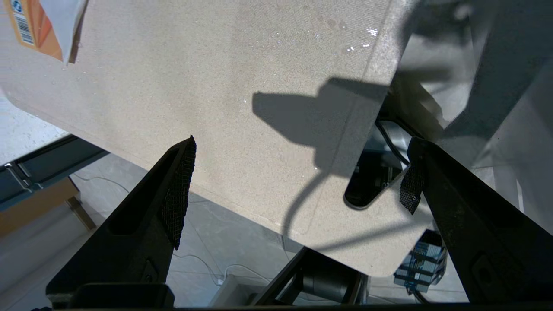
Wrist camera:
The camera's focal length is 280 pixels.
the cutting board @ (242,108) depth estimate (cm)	15.5
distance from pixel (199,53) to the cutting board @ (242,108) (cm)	3.6
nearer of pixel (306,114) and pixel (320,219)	pixel (306,114)
